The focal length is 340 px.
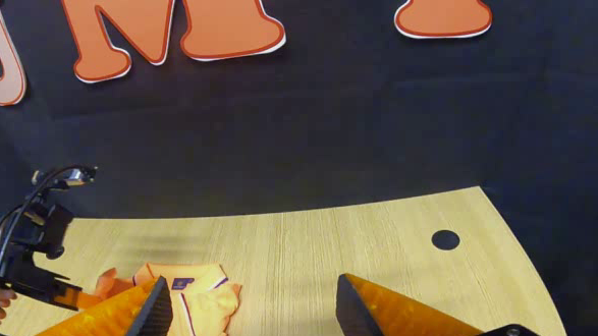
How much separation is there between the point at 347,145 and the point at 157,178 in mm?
380

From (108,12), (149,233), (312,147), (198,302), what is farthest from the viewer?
(149,233)

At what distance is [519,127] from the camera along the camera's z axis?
1.718 feet

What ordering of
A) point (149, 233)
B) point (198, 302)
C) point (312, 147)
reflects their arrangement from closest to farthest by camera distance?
point (198, 302)
point (312, 147)
point (149, 233)

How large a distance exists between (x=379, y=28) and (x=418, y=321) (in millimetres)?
416

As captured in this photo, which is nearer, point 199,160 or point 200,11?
point 200,11

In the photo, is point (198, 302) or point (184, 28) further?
point (198, 302)

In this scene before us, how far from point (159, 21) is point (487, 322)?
2.238 ft

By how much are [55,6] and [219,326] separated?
2.061 ft

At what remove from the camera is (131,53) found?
0.427m

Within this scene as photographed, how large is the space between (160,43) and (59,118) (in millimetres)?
299

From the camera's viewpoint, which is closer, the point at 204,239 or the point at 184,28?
the point at 184,28

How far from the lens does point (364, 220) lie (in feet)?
2.044

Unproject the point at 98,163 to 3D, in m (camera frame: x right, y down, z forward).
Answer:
(-0.414, -0.005, 0.590)

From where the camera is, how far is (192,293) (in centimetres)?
49.3

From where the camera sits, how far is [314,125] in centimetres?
53.1

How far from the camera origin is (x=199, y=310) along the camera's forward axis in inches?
17.94

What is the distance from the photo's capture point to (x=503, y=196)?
64.9 centimetres

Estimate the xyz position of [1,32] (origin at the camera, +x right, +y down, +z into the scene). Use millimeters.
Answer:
(-540, -283, 364)

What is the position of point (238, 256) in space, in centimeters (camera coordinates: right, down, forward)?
(-10.6, 18.6, 58.0)

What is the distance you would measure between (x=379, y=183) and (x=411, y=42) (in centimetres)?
31.3

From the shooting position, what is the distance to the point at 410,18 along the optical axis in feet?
1.287

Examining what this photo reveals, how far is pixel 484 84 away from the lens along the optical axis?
1.518ft
